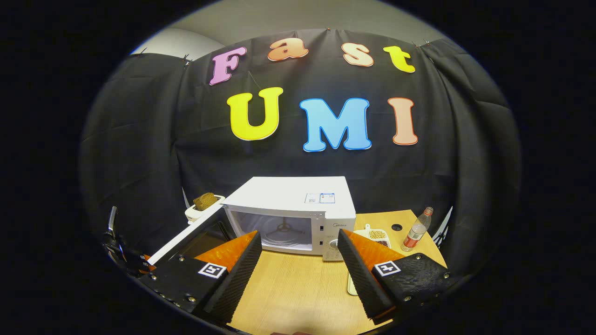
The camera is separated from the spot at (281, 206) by 40.2cm.
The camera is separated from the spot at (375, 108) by 62.1cm.
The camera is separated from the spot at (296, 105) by 67.1cm.
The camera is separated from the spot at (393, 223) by 54.7cm.
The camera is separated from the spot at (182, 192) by 71.6cm.
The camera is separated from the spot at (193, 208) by 51.2cm.
